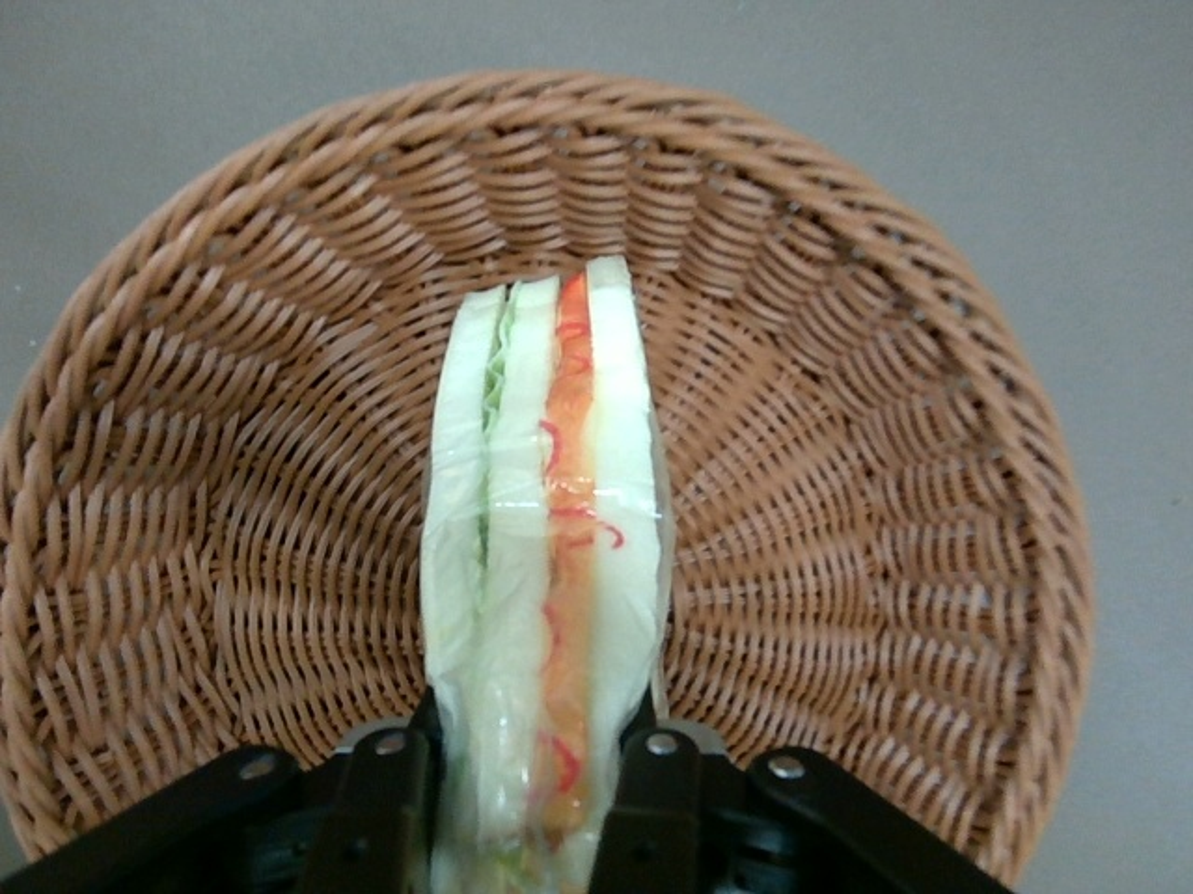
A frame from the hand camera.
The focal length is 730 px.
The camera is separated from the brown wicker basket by 22.2cm.
